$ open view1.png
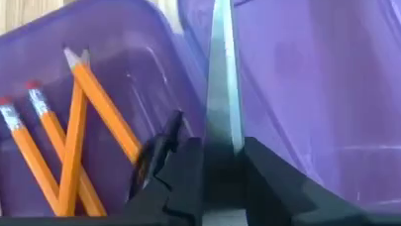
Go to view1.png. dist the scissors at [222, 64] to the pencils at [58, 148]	97 mm
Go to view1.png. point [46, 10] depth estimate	173 mm
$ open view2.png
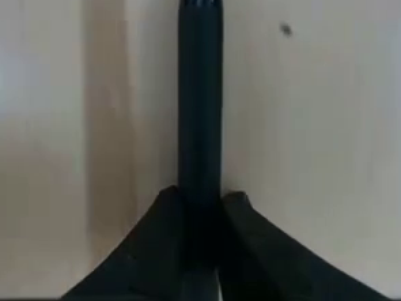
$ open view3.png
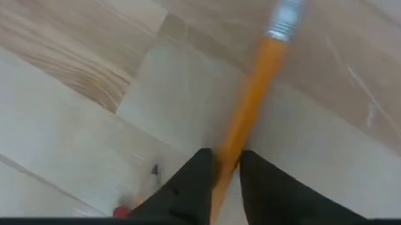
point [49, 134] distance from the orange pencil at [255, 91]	73 mm
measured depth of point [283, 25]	83 mm
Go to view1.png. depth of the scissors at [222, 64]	93 mm
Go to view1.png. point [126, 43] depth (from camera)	166 mm
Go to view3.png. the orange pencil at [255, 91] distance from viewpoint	89 mm
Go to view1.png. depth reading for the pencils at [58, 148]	149 mm
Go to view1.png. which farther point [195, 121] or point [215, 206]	Point [195, 121]
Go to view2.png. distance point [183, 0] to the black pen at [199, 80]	14 mm
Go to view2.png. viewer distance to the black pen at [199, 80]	78 mm
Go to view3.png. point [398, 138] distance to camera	91 mm
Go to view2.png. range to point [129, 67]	77 mm
